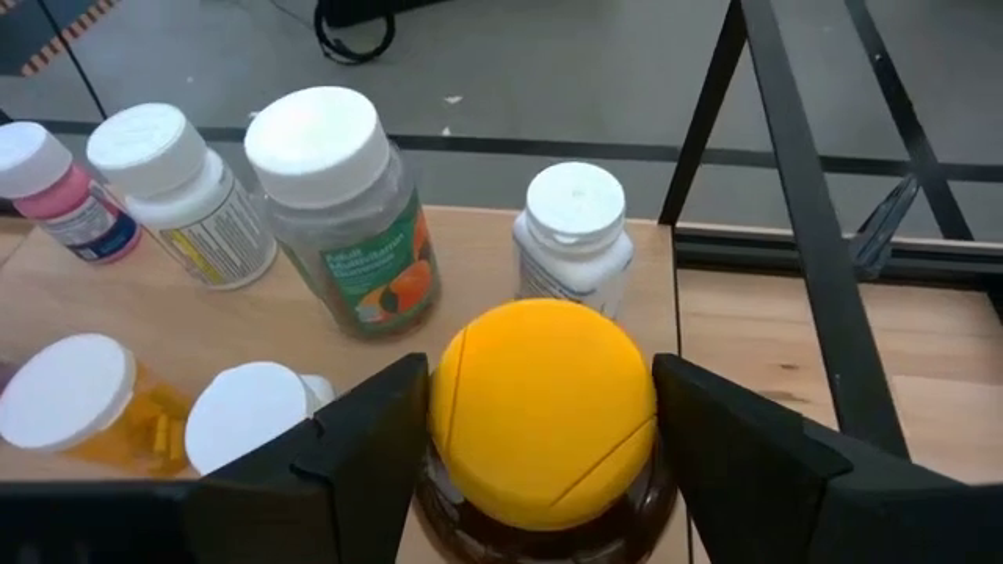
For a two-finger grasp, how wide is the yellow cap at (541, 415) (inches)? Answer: 1.7 inches.
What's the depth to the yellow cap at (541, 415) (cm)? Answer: 9.4 centimetres.
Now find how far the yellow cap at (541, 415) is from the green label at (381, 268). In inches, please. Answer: 5.5 inches.
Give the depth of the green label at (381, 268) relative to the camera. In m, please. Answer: 0.217 metres.
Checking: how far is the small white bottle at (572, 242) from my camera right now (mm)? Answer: 195 millimetres.
